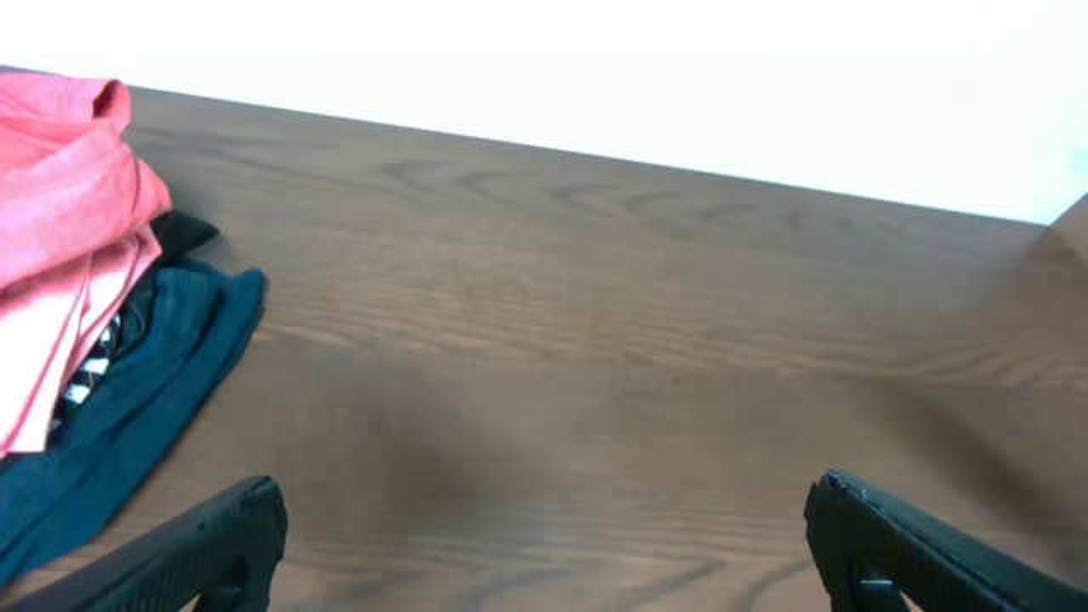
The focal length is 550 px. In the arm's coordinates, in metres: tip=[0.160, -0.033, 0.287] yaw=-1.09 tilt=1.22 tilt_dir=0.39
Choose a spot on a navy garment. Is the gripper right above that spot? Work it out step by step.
Navy garment: pixel (70, 485)
Going straight down, the gripper lands: below the image
Gap right in the image ≈ -0.219 m
Gap up in the image ≈ 0.102 m
Image right, in the arm's axes = (cos(yaw), sin(yaw)) = (cos(-1.09), sin(-1.09)) = (0.462, -0.887)
Image up, in the arm's axes = (-sin(yaw), cos(yaw)) = (0.887, 0.462)
Move = gap right × image right + gap up × image up = -0.219 × (0.462, -0.887) + 0.102 × (0.887, 0.462) = (-0.011, 0.241) m
Goal = tip + move = (0.160, -0.033) + (-0.011, 0.241) = (0.149, 0.208) m
Length of the move = √((-0.011)² + 0.241²) = 0.241 m
Lined up (within 0.02 m)? 0.241 ≥ 0.02, so no
